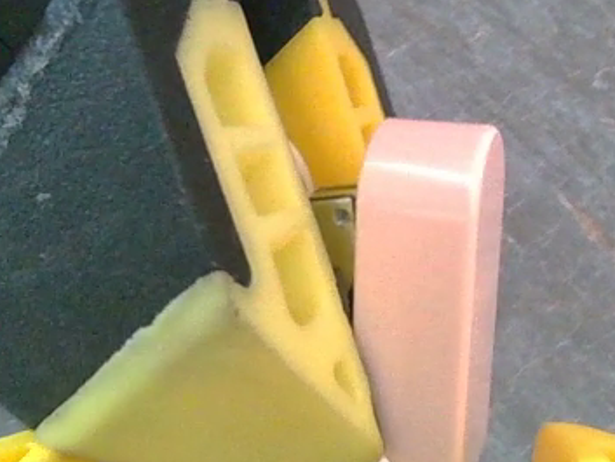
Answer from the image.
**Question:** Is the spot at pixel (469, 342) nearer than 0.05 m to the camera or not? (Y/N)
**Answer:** N

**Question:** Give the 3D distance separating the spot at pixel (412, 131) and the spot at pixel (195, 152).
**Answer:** 0.032 m

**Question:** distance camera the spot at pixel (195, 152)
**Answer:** 0.070 m

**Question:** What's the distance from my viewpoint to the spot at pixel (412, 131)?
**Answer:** 0.089 m

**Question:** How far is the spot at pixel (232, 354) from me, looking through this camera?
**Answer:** 0.073 m

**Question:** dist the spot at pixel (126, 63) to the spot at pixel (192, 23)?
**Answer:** 0.013 m

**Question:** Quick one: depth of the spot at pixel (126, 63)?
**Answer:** 0.066 m

